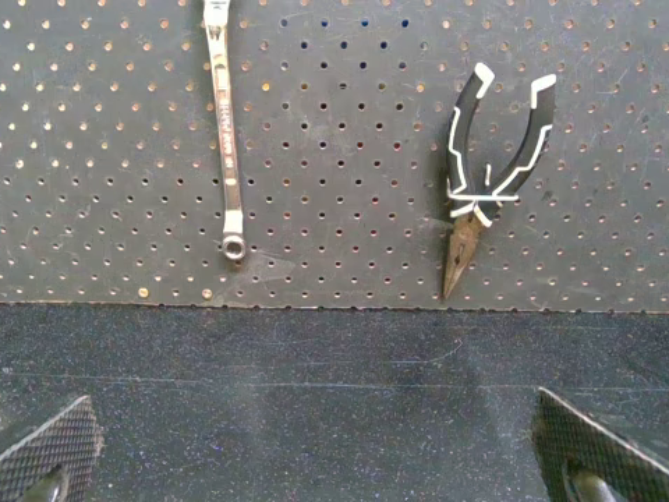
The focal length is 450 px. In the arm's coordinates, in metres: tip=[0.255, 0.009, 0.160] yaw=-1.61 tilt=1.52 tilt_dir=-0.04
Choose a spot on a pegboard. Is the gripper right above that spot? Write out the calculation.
Pegboard: pixel (34, 166)
Where the gripper would land: below the picture
Gap right in the picture ≈ -0.212 m
Gap up in the picture ≈ 0.235 m
Picture right, in the arm's axes = (cos(yaw), sin(yaw)) = (cos(-1.61), sin(-1.61)) = (-0.039, -0.999)
Picture up, in the arm's axes = (-sin(yaw), cos(yaw)) = (0.999, -0.039)
Move = gap right × picture right + gap up × picture up = -0.212 × (-0.039, -0.999) + 0.235 × (0.999, -0.039) = (0.243, 0.203) m
Target = tip + move = (0.255, 0.009) + (0.243, 0.203) = (0.498, 0.212) m
Distance to move = √(0.243² + 0.203²) = 0.317 m
Lined up (within 0.02 m)? 0.317 ≥ 0.02, so no
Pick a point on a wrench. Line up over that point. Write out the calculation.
Wrench: pixel (227, 126)
Where the gripper would land: below the picture
Gap right in the picture ≈ -0.067 m
Gap up in the picture ≈ 0.235 m
Picture right, in the arm's axes = (cos(yaw), sin(yaw)) = (cos(-1.61), sin(-1.61)) = (-0.039, -0.999)
Picture up, in the arm's axes = (-sin(yaw), cos(yaw)) = (0.999, -0.039)
Move = gap right × picture right + gap up × picture up = -0.067 × (-0.039, -0.999) + 0.235 × (0.999, -0.039) = (0.237, 0.058) m
Target = tip + move = (0.255, 0.009) + (0.237, 0.058) = (0.492, 0.067) m
Distance to move = √(0.237² + 0.058²) = 0.244 m
Lined up before moving (within 0.02 m)? 0.244 ≥ 0.02, so no
